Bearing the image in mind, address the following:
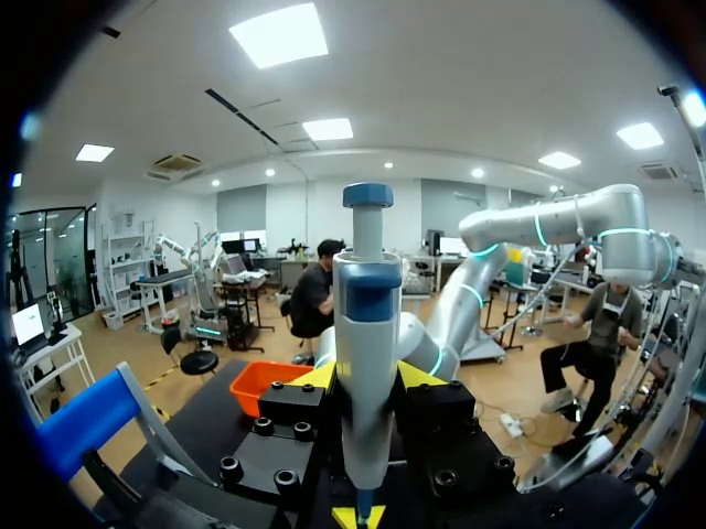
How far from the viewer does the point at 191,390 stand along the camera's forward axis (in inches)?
54.96

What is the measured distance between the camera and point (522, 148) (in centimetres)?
258.5

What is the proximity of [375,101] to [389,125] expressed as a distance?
624 millimetres

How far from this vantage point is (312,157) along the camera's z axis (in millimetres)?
3553

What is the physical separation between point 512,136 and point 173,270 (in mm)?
6683

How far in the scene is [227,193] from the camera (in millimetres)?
5148

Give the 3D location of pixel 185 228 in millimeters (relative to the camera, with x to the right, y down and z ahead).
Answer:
(-4235, -1123, 4285)

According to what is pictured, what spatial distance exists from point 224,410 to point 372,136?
348.6 cm

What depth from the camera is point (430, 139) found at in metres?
2.94

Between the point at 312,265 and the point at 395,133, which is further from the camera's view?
the point at 395,133

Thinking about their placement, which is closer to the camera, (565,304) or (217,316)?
(217,316)

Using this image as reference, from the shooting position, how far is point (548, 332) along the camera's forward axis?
8.151ft

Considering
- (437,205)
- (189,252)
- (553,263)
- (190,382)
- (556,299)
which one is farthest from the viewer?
(437,205)

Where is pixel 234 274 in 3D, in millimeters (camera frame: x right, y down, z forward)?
(-1369, -11, 2198)

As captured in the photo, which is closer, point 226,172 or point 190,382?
point 190,382

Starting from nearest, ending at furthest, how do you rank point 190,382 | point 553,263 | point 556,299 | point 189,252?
point 190,382 < point 189,252 < point 556,299 < point 553,263

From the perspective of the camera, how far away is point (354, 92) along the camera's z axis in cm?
178.5

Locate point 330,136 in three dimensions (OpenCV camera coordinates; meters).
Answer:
(-0.468, -1.911, 2.767)

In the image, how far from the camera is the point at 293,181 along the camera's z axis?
503.7cm

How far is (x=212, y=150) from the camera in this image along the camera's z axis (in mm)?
2636

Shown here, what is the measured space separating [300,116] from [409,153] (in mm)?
1883

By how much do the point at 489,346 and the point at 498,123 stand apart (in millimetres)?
2633

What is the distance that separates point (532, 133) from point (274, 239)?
219.60 inches
